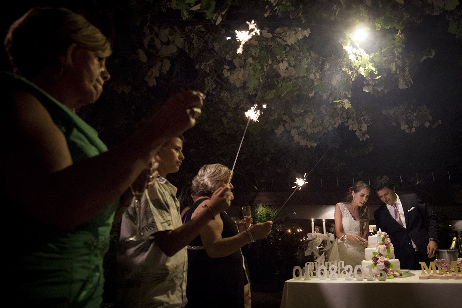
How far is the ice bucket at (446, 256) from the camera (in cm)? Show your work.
Endpoints: (436, 256), (458, 256)
Actual span ≈ 24.0 cm
Apparent span = 458 − 436 = 22 px
Focal length ≈ 320 px
Depth = focal length × actual span ÷ apparent span = 320 × 24.0 ÷ 22 = 349.1 cm
